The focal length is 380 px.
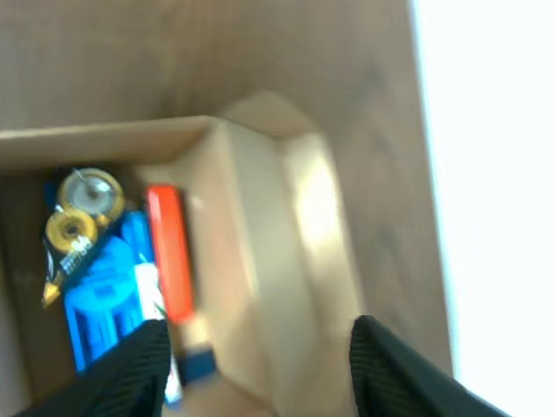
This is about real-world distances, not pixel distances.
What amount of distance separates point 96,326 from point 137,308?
0.028 meters

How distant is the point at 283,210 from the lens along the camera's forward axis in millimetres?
319

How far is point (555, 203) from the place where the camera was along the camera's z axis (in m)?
0.386

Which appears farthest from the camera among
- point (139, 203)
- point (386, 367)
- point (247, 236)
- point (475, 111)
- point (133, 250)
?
point (475, 111)

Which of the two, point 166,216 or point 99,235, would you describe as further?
point 166,216

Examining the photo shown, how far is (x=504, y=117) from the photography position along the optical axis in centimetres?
43.1

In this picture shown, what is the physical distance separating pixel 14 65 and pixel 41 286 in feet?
0.540

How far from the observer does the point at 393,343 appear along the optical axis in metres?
0.079

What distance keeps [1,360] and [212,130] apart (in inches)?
7.00

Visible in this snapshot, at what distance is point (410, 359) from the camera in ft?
0.239

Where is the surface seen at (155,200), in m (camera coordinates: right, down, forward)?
(-0.089, -0.005, 0.267)

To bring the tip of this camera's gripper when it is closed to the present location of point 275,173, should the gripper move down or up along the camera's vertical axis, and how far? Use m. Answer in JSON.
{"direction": "up", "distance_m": 0.064}

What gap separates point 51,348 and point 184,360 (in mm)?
97

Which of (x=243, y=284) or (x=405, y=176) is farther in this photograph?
(x=405, y=176)

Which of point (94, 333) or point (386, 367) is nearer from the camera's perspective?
point (386, 367)

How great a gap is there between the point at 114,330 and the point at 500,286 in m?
0.404

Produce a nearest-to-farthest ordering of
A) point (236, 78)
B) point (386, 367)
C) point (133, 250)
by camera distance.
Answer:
1. point (386, 367)
2. point (133, 250)
3. point (236, 78)

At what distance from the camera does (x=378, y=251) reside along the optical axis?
1.394 ft

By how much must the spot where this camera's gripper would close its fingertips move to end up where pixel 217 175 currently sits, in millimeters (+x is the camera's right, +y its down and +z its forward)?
(-35, -56, 153)

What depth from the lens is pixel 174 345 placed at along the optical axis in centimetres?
29.8

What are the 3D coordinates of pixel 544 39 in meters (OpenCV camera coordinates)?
(0.273, -0.173, 0.397)

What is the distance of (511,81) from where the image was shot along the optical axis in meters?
0.426

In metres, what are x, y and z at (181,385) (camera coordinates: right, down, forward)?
(-0.074, 0.135, 0.282)

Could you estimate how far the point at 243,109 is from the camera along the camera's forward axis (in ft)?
1.183

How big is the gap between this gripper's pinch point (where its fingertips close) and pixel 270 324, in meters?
0.162

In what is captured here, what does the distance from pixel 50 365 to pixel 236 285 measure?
0.144m

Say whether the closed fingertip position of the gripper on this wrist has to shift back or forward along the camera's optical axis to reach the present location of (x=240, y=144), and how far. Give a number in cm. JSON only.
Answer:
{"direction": "forward", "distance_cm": 16.1}
